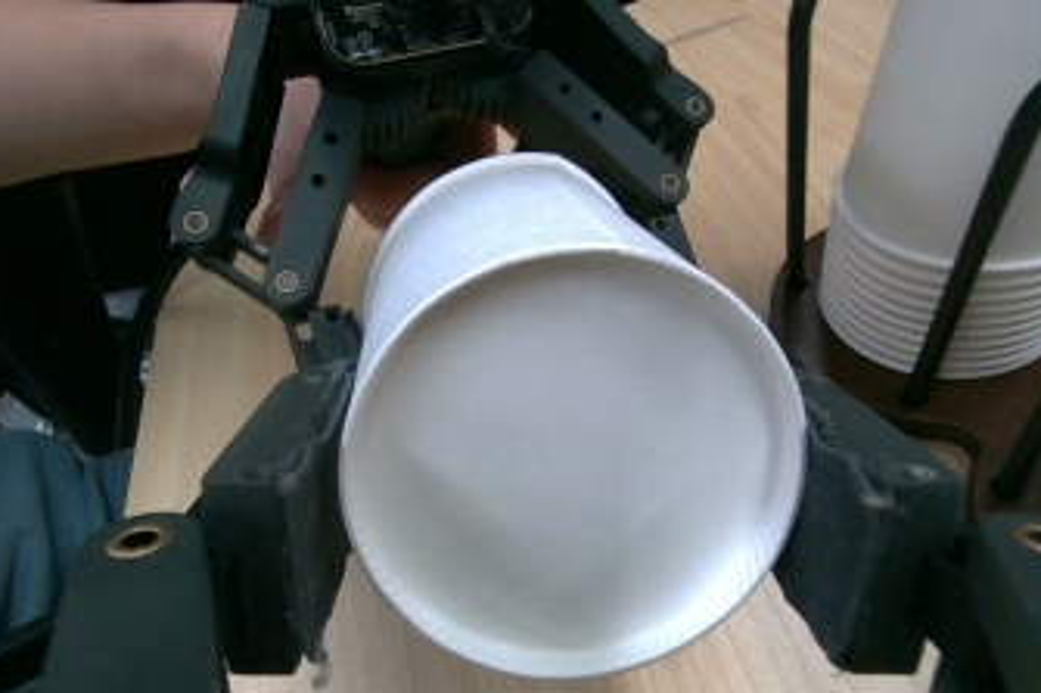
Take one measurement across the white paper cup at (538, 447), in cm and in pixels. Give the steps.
True size: about 5.2 cm
Endpoints: (401, 614), (688, 266)
Size in pixels = sqrt((688 - 401)^2 + (614 - 266)^2) = 451 px
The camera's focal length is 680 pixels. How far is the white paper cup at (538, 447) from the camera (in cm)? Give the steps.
Distance = focal length * true size / size in pixels = 680 * 5.2 / 451 = 7.8 cm
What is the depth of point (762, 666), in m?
0.192
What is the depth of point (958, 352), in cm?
21.2
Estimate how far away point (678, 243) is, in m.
0.161
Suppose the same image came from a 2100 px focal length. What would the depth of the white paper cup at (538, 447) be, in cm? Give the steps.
Distance = focal length * true size / size in pixels = 2100 * 5.2 / 451 = 24.2 cm
